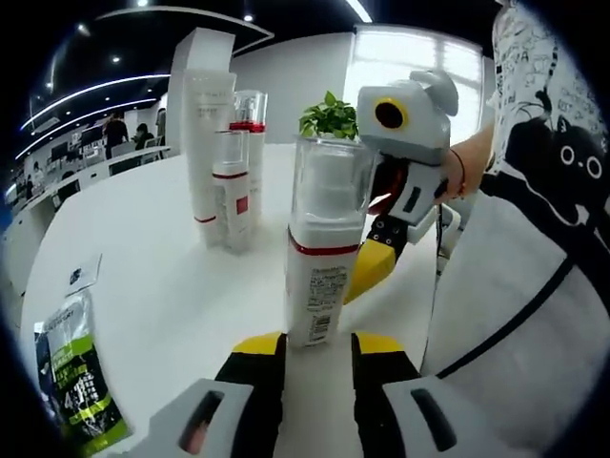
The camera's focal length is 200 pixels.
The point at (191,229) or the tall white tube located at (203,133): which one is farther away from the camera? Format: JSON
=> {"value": "point at (191,229)"}
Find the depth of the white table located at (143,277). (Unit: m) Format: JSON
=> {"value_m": 0.141}
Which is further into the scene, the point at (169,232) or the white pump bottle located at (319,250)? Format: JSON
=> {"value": "point at (169,232)"}
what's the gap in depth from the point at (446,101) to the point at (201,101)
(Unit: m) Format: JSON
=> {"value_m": 0.022}
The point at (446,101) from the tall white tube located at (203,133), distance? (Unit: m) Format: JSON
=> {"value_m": 0.208}
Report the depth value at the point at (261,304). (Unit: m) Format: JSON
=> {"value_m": 0.146}
